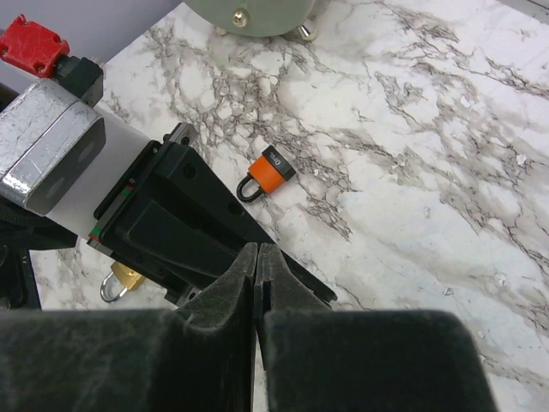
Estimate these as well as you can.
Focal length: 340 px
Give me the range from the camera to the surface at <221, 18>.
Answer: ~47.8 centimetres.
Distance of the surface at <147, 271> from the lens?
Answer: ~18.1 centimetres.
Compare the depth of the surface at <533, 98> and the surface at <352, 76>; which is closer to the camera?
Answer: The surface at <533, 98>.
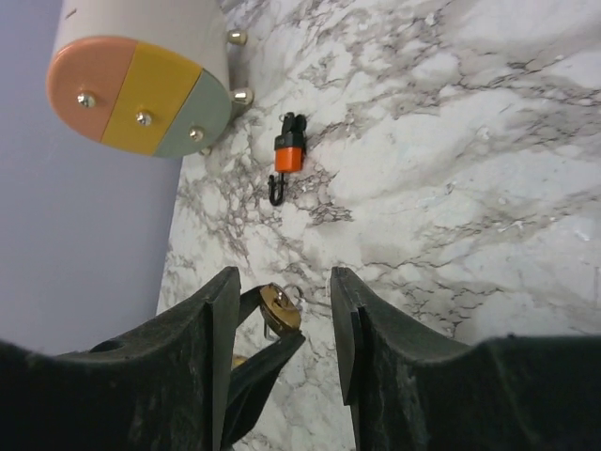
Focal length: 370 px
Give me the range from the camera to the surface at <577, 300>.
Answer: ~20.7 centimetres.
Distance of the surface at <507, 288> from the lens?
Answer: ~23.7 centimetres.
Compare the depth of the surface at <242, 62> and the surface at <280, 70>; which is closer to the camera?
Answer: The surface at <280, 70>.
